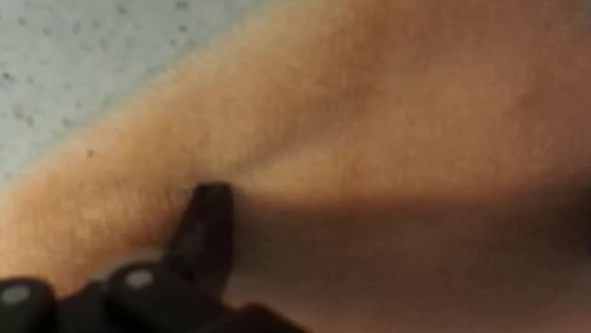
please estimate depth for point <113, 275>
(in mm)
Around 118 millimetres.
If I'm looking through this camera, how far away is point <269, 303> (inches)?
Maybe 6.6 inches.
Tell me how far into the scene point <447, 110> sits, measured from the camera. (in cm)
The depth is 14.8 centimetres.
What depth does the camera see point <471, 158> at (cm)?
Roughly 15.3 centimetres from the viewpoint.
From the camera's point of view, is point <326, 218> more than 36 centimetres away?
no
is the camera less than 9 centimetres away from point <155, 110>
no
